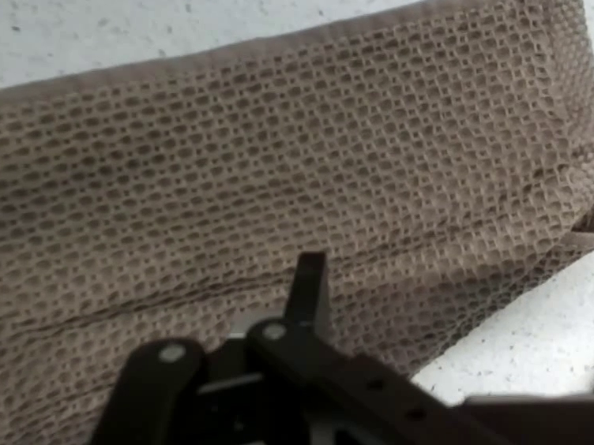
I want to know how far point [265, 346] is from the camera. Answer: Its depth is about 109 mm.
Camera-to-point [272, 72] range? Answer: It's about 187 mm away.
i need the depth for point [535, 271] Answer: 195 mm.
